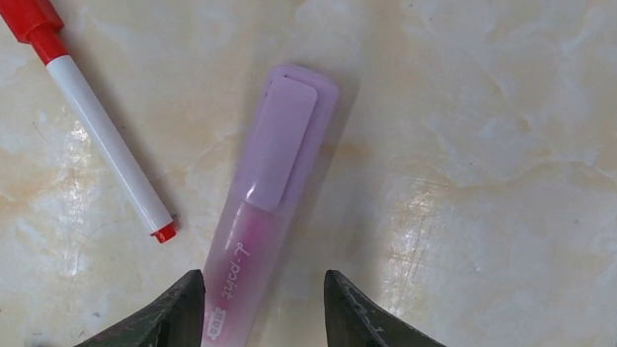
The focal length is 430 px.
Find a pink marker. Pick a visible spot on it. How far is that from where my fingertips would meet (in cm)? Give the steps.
Where the fingertips would meet: at (265, 275), depth ≈ 14.9 cm
Pink marker: at (298, 101), depth ≈ 13.0 cm
Forward = object depth - fingertip depth = 13.0 - 14.9 = -1.9 cm
Right of the fingertips ≈ 1.1 cm
Down from the fingertips ≈ -5.6 cm
Distance = √(forward² + right² + down²) = √((-1.9)² + 1.1² + (-5.6)²) = 6.0 cm
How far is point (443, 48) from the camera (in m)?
0.14
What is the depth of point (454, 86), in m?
0.14
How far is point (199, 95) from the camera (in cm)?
14.8
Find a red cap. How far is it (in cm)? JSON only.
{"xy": [39, 31], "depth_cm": 13.9}
